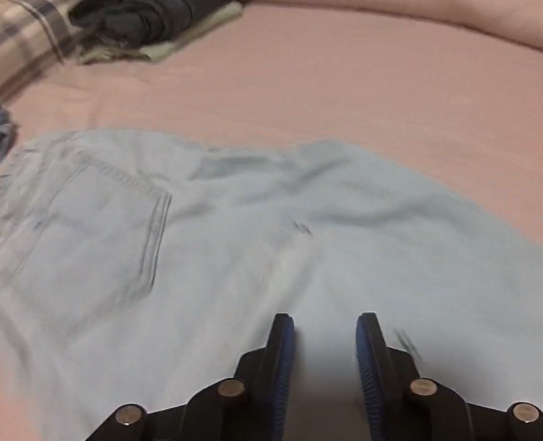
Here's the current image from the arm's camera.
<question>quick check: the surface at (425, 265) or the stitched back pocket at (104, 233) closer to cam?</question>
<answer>The surface at (425, 265).</answer>
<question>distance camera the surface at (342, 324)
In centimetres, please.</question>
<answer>12.3 cm.</answer>
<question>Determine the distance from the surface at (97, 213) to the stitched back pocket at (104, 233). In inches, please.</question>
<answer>0.7 in.</answer>
